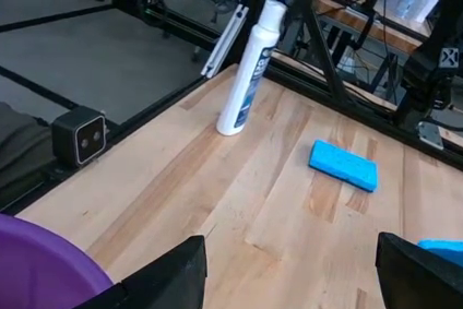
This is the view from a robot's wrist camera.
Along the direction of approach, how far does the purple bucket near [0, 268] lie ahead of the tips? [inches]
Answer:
approx. 1.6 inches
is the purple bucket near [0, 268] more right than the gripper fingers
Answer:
no
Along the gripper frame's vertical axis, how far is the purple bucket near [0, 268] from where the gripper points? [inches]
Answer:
down 1.2 inches
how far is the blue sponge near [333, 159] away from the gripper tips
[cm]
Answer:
approx. 43.4 centimetres
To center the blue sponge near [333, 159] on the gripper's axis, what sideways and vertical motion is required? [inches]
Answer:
right 3.6 inches and down 3.2 inches
